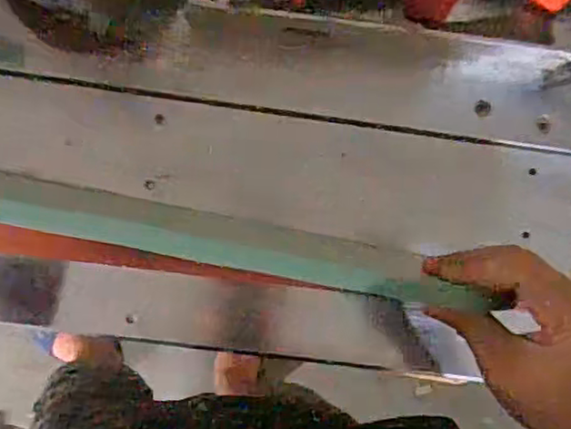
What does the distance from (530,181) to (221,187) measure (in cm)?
28.9

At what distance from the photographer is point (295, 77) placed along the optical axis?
0.590 m

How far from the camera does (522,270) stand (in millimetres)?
413

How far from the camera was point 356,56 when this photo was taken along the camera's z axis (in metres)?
0.585

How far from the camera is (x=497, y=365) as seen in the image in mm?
420

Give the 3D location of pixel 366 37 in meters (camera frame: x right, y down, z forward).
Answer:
(0.074, -0.160, 0.579)

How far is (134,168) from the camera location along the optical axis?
580 millimetres

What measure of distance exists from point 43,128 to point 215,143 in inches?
6.07

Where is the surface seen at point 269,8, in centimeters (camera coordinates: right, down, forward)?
(-1.4, -18.4, 56.9)

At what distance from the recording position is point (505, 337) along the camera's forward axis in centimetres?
41.7

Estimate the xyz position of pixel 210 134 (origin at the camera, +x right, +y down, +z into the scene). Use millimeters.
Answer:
(-71, -76, 599)

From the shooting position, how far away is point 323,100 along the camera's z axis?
59.7 centimetres

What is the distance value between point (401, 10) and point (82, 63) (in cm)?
28.7

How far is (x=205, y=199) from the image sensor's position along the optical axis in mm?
605

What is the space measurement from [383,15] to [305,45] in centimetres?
7.3

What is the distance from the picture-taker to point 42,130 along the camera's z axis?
0.557m

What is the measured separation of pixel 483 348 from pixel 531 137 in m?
0.244

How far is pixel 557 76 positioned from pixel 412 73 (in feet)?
0.418
